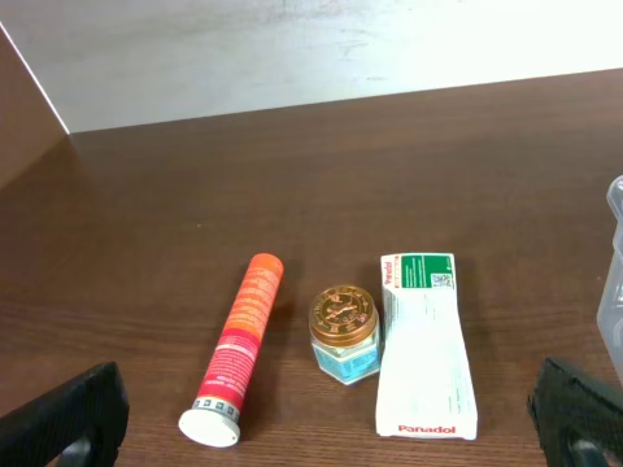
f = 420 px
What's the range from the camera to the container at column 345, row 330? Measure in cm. The depth is 23.6 cm.
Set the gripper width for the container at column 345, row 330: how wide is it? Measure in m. It's about 0.039 m across.
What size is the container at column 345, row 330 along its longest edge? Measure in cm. 6.1 cm.
